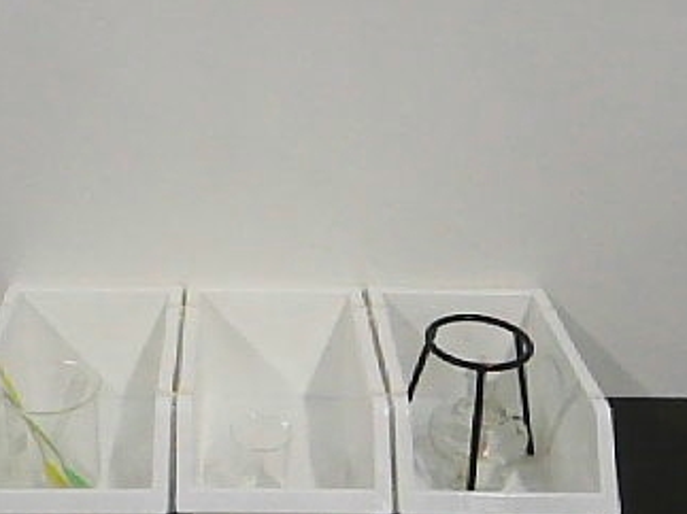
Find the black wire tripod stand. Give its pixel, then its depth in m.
(477, 343), 0.920 m
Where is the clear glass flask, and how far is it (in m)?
(447, 404), 0.947 m
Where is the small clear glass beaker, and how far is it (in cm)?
(258, 440), 88.5 cm
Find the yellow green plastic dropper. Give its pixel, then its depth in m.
(58, 466), 0.840 m
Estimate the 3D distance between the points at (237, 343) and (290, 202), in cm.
13.7
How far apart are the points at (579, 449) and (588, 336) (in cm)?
18.4
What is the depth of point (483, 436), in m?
0.841
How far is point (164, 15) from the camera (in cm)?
82.7
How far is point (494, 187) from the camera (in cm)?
87.7
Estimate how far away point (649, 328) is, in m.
0.944
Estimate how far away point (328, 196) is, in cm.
88.7
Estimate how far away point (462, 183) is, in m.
0.877
